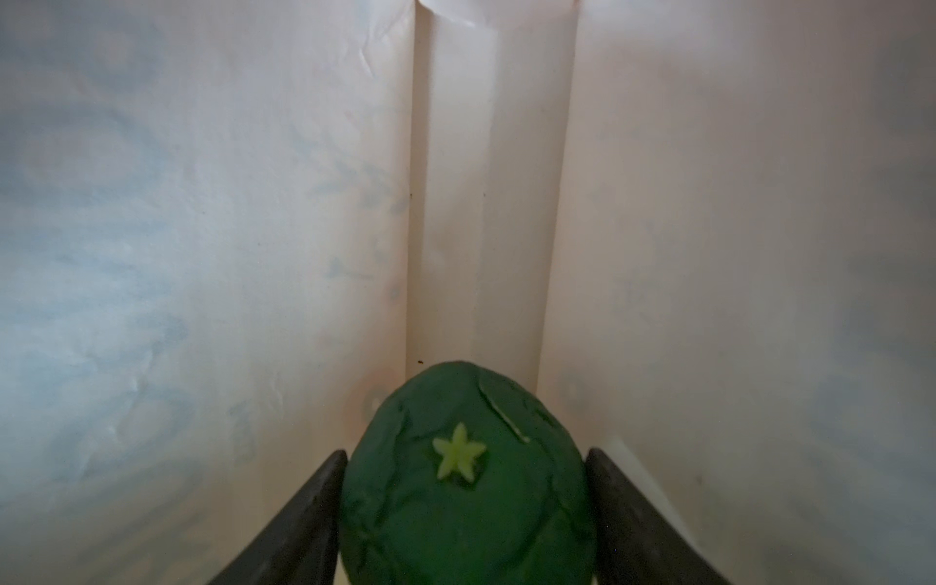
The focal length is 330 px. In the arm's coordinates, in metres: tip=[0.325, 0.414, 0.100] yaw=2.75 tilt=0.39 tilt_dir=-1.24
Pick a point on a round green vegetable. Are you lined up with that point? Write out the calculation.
Round green vegetable: pixel (466, 506)
Where the gripper would land: (458, 471)
Offset right in the picture ≈ 0.007 m
Offset up in the picture ≈ 0.011 m, after correcting for the viewing angle (in raw pixels, the point is below the landing spot)
Picture right, in the arm's axes = (cos(yaw), sin(yaw)) = (cos(2.75), sin(2.75)) = (-0.924, 0.382)
Picture up, in the arm's axes = (-sin(yaw), cos(yaw)) = (-0.382, -0.924)
Move = offset right * picture right + offset up * picture up = 0.007 * (-0.924, 0.382) + 0.011 * (-0.382, -0.924) = (-0.011, -0.007) m
New position = tip + move = (0.325, 0.414) + (-0.011, -0.007) = (0.314, 0.407) m
Length of the move = sqrt((-0.011)^2 + (-0.007)^2) = 0.013 m
Lined up (within 0.02 m)? 0.013 < 0.02, so yes
